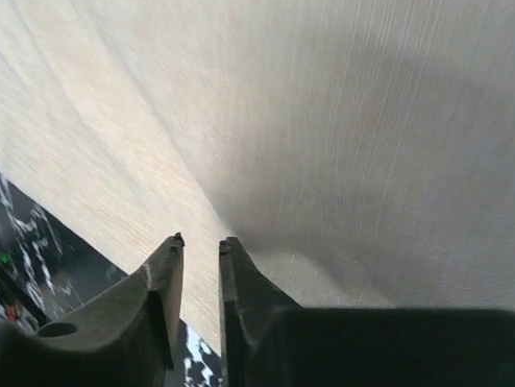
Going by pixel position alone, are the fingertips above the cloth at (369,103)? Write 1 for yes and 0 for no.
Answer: 0.
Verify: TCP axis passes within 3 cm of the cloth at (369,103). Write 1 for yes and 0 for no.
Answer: 0
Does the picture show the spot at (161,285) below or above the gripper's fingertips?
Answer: Below.
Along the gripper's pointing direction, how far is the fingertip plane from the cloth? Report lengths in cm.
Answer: Approximately 0.5 cm.
